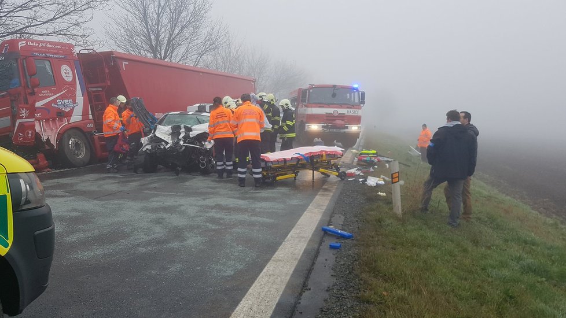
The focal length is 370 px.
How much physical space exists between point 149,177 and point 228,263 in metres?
5.38

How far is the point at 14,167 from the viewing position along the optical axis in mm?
2102

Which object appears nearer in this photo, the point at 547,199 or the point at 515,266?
the point at 515,266

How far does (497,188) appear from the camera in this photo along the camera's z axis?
50.1 feet

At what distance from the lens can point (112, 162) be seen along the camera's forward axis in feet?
30.1

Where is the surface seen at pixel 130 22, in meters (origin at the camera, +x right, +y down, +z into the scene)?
(-8.00, -7.18, 19.50)

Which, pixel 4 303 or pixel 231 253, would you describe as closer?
pixel 4 303

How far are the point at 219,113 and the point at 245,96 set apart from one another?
760mm

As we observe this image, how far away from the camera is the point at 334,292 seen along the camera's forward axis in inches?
126

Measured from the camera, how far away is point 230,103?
31.9ft

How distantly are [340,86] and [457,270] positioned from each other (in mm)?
11993

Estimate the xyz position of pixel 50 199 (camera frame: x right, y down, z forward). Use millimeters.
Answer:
(-3694, 649, 5906)

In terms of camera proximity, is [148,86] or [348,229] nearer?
[348,229]

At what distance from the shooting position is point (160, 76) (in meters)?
12.4

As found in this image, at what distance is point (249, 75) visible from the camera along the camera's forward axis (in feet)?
128

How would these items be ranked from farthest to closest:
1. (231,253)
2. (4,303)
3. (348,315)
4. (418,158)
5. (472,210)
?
(418,158) > (472,210) > (231,253) > (348,315) > (4,303)

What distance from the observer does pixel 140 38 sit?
20.0 meters

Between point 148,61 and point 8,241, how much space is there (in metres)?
10.9

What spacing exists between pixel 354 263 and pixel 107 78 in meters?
9.61

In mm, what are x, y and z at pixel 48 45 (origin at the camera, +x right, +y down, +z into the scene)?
(-5769, -2796, 9133)

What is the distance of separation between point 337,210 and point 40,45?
816 centimetres

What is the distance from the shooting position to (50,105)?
8.96m

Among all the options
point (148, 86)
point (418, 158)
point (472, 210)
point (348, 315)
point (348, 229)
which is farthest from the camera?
point (418, 158)
